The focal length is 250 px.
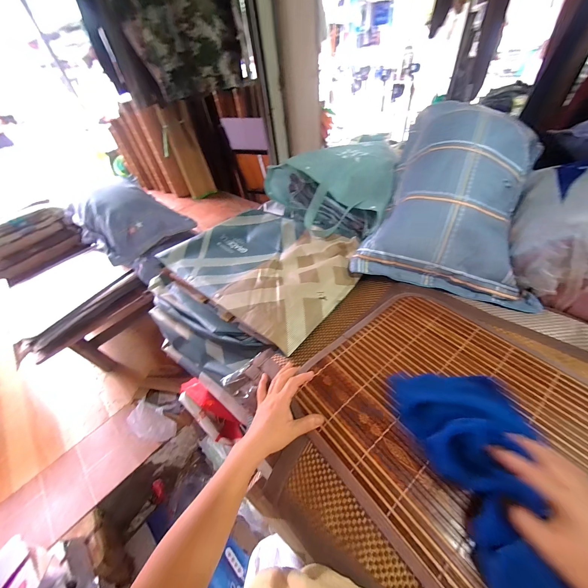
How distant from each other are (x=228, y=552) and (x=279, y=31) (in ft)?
6.751

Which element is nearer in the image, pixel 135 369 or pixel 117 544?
pixel 117 544

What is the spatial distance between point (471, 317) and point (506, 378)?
13.6 cm

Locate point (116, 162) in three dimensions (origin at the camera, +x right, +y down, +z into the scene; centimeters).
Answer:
(-151.4, -111.9, 215.9)

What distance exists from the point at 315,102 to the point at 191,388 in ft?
4.003

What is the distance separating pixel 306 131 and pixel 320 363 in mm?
1056

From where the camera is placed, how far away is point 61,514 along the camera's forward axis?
96.5 centimetres

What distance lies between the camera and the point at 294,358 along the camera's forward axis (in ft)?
1.652

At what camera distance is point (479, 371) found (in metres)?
0.436

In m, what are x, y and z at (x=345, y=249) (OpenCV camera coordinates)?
(0.142, -0.121, 0.695)

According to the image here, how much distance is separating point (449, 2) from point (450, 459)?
1.096 meters

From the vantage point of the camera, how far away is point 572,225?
444 millimetres

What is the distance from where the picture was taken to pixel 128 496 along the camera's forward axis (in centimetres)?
110.4

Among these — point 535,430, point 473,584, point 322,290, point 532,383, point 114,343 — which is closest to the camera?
point 473,584

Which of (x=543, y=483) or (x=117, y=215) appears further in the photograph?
(x=117, y=215)

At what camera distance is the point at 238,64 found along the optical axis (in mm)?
1267

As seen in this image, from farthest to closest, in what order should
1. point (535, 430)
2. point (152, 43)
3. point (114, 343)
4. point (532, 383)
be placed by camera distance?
1. point (114, 343)
2. point (152, 43)
3. point (532, 383)
4. point (535, 430)

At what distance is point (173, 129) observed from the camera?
1.614m

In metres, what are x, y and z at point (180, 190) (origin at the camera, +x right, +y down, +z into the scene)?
(-0.852, -0.776, 1.894)

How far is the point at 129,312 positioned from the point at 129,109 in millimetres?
1373

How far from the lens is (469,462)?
315 millimetres

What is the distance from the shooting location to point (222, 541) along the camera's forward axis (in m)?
0.336

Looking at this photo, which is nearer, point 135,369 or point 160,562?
point 160,562
